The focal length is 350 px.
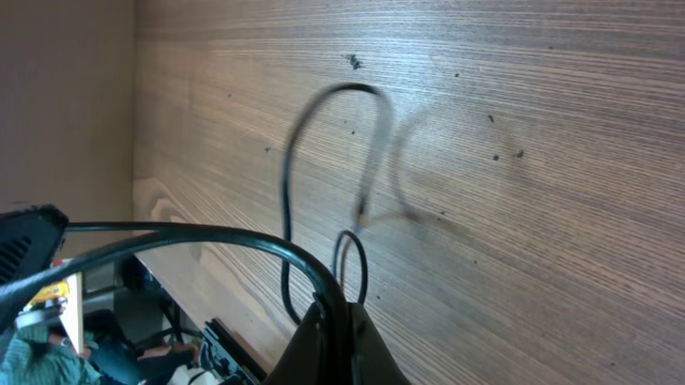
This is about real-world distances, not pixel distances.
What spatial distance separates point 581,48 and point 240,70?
0.412 metres

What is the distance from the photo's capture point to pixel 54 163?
0.699m

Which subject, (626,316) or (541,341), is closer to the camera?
(626,316)

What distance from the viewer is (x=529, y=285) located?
278 millimetres

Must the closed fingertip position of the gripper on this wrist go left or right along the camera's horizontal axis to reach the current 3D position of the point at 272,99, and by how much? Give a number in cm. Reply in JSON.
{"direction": "left", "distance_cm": 8.8}

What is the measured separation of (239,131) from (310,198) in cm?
17.3

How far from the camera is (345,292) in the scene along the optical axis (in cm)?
40.9

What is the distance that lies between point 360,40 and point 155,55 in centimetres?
50.4

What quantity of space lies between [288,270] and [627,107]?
15.55 inches

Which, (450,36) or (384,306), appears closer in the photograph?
(450,36)

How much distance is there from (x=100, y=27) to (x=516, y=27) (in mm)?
762

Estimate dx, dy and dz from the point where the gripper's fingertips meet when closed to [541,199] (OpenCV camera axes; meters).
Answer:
(0.157, -0.029, 0.172)

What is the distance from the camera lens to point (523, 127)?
0.884 feet

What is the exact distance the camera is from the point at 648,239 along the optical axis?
0.228 metres

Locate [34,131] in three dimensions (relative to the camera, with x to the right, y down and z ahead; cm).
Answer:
(-58.4, -11.7, 66.0)

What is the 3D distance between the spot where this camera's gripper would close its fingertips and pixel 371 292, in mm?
302

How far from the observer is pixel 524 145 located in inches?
10.64

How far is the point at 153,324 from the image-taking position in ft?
7.910

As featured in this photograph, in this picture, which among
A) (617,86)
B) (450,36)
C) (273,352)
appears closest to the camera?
(617,86)

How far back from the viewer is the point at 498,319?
29.7 cm

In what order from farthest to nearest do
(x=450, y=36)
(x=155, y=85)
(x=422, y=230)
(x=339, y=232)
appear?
1. (x=155, y=85)
2. (x=339, y=232)
3. (x=422, y=230)
4. (x=450, y=36)

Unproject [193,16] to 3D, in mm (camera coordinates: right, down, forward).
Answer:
(-241, -290, 570)

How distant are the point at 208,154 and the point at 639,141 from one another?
549 mm

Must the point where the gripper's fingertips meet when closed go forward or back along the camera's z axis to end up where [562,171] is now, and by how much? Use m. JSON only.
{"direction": "forward", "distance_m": 0.161}

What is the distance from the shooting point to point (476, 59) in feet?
0.941

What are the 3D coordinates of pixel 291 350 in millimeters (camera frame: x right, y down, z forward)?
(-9, 30, 66)

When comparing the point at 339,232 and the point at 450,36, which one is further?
the point at 339,232
